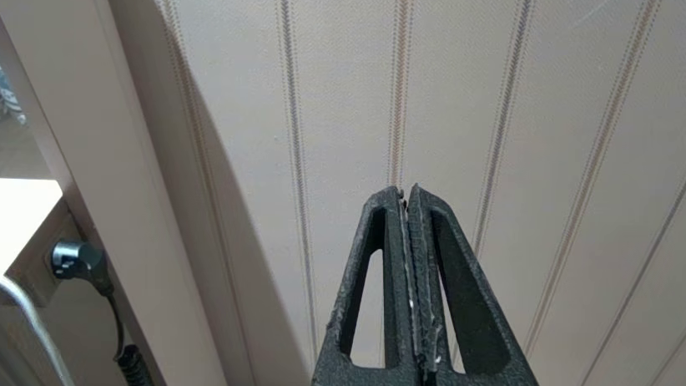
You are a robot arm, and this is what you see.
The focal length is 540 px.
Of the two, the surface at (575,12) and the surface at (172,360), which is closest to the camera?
Looks like the surface at (575,12).
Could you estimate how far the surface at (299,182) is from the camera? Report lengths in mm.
It's 670 mm away.
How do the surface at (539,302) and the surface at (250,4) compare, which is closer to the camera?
Pretty sure it's the surface at (250,4).
